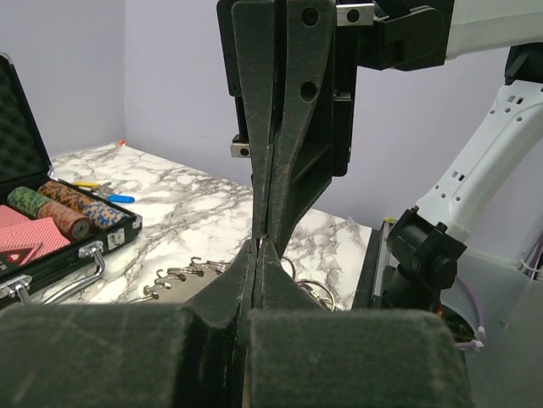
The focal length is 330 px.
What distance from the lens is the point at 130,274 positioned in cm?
45.6

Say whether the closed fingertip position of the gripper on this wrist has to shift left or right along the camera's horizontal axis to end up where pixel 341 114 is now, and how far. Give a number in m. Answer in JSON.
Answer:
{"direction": "right", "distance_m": 0.045}

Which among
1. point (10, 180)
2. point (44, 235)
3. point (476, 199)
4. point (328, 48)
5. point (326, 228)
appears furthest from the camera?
point (326, 228)

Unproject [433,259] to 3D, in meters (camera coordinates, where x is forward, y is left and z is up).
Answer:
(0.411, -0.200, -0.064)

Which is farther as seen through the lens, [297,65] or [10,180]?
[10,180]

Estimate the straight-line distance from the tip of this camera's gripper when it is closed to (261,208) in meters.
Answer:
0.019

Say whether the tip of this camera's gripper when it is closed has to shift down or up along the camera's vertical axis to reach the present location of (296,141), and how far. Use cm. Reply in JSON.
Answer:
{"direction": "up", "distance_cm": 5.0}

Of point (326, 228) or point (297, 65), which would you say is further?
point (326, 228)

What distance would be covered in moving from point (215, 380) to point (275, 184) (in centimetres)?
11.1

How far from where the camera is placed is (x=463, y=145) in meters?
0.658

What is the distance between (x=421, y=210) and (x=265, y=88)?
344 mm

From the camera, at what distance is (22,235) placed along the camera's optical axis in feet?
1.427

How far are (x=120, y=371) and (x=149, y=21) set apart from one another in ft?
3.069

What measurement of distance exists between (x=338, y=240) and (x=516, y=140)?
0.344m

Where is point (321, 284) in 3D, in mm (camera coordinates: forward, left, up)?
(516, -74, -118)

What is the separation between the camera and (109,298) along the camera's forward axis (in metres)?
0.410

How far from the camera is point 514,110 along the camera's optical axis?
0.376 metres

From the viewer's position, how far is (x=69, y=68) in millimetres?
726

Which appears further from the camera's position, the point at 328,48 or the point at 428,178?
the point at 428,178

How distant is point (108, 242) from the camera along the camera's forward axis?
1.528ft

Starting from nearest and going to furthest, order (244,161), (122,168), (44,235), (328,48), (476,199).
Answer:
(328,48) < (476,199) < (44,235) < (122,168) < (244,161)

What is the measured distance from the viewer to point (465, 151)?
0.414 metres

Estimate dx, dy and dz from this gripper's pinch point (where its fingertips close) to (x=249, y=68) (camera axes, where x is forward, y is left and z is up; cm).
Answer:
(1.3, 0.6, 8.7)

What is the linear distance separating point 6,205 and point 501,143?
0.690m

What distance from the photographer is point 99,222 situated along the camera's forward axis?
19.37 inches

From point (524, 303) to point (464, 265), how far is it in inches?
4.45

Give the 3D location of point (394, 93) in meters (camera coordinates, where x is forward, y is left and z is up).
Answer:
(0.666, -0.244, 0.231)
